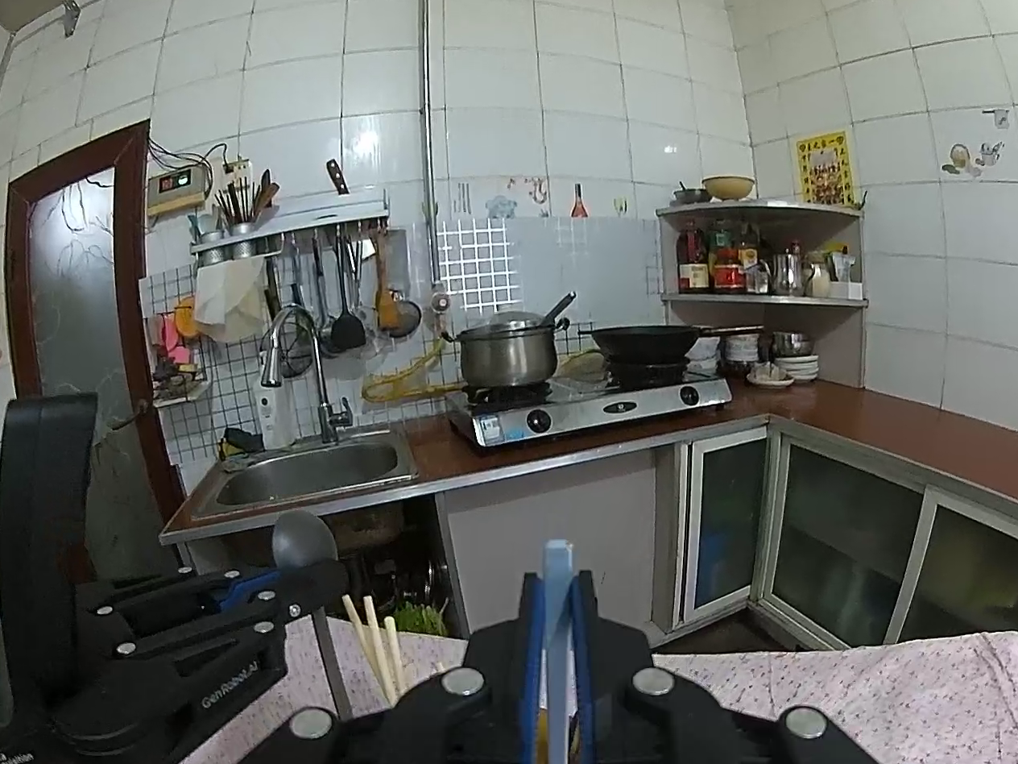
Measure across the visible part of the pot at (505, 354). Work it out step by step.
True size ≈ 15.8 cm
Edges: (505, 320), (512, 386)
Size in the image = √((512 - 505)² + (386 - 320)²) = 66 px
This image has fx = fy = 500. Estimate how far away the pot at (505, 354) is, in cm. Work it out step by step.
Distance from the camera = focal length × true size / size in the image = 500 × 15.8 / 66 = 119.7 cm
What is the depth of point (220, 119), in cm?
98.6
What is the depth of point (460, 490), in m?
1.03
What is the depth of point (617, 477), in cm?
122.2
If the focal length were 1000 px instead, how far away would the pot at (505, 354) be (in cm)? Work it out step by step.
Distance from the camera = focal length × true size / size in the image = 1000 × 15.8 / 66 = 239.4 cm
